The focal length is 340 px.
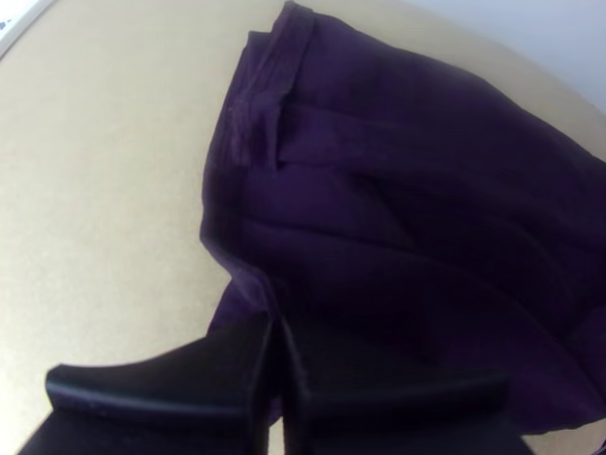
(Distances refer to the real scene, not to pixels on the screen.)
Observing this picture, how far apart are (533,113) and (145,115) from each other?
0.389 meters

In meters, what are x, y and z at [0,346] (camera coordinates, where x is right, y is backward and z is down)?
(-0.145, -0.104, 0.058)

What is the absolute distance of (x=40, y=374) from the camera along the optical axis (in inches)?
4.16

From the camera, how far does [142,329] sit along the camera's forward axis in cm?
12.9

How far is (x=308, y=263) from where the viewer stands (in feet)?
0.505

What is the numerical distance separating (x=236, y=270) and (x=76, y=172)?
0.358 ft

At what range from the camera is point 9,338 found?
0.107 meters

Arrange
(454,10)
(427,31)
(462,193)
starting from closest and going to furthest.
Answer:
(462,193)
(427,31)
(454,10)

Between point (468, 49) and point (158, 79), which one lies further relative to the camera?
point (468, 49)

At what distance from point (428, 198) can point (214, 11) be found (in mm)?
241

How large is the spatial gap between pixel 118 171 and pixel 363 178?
0.132 metres

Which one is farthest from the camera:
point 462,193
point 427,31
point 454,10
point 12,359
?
point 454,10

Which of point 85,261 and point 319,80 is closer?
point 85,261

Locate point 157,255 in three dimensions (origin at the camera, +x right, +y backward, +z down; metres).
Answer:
(-0.068, -0.145, 0.013)

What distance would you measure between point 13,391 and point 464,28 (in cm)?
57.2

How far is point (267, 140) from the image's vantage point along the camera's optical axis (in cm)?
17.0

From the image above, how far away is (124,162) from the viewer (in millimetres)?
163

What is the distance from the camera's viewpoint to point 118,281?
0.444 feet

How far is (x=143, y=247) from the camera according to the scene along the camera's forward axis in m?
0.145

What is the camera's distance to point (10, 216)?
132mm

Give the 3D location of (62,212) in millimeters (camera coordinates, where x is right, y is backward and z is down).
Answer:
(-125, -142, -8)

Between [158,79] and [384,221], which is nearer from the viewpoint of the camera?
[384,221]

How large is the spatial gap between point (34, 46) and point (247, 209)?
0.870ft
